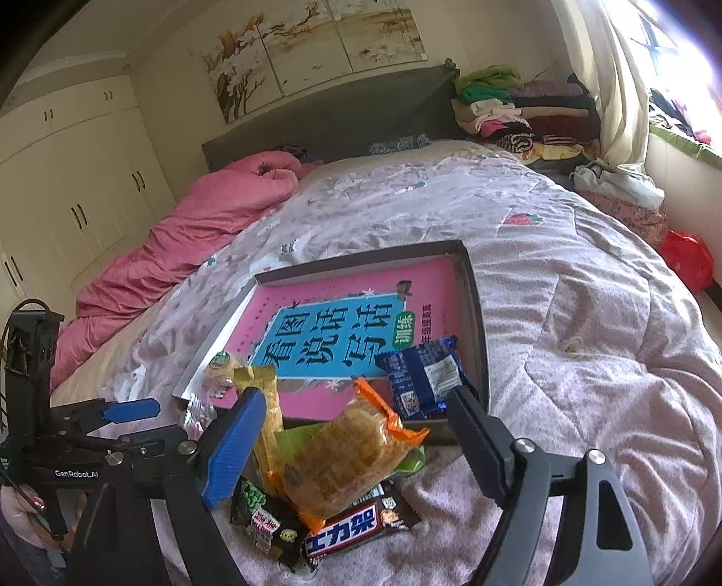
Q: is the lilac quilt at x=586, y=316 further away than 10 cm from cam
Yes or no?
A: yes
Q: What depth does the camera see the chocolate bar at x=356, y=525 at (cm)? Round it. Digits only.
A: 14
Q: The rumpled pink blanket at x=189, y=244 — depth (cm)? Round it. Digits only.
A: 69
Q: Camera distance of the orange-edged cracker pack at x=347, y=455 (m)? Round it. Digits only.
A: 0.13
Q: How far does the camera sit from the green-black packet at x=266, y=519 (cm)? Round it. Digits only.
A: 14
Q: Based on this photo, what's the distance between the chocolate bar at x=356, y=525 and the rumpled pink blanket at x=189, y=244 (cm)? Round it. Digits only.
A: 82
